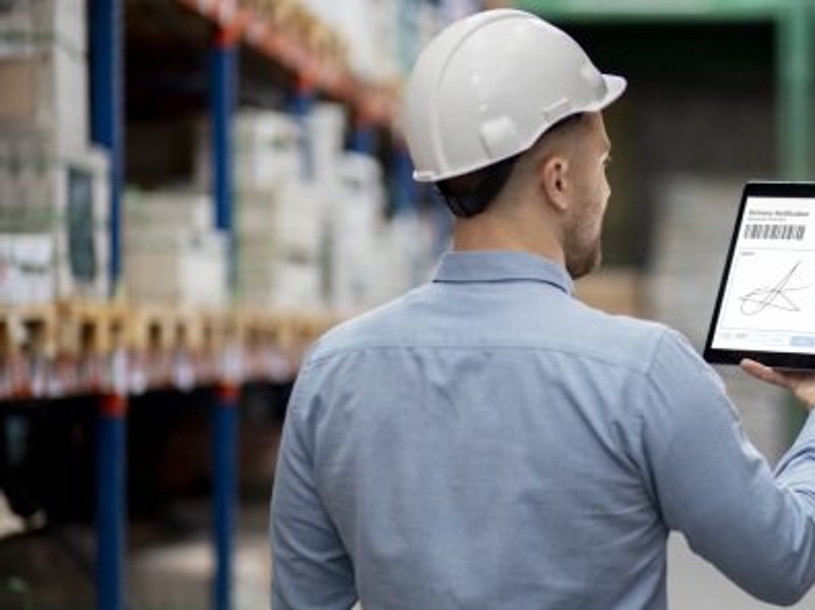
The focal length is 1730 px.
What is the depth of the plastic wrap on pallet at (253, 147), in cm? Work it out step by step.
Edge pixels: (196, 150), (301, 149)
Real size ≈ 34.7 cm
Size in pixels = √((301 - 196)² + (150 - 149)²) = 105 px
Depth = focal length × real size / size in pixels = 1730 × 34.7 / 105 = 571.7 cm
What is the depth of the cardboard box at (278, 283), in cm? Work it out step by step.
Edge pixels: (236, 280), (321, 285)
Real size ≈ 28.5 cm
Size in pixels = √((321 - 236)² + (285 - 280)²) = 85 px
Depth = focal length × real size / size in pixels = 1730 × 28.5 / 85 = 580.1 cm
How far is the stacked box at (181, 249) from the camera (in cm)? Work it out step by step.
Edge pixels: (174, 191), (174, 306)
Real size ≈ 32.7 cm
Size in pixels = 306 - 191 = 115 px
Depth = focal length × real size / size in pixels = 1730 × 32.7 / 115 = 491.9 cm
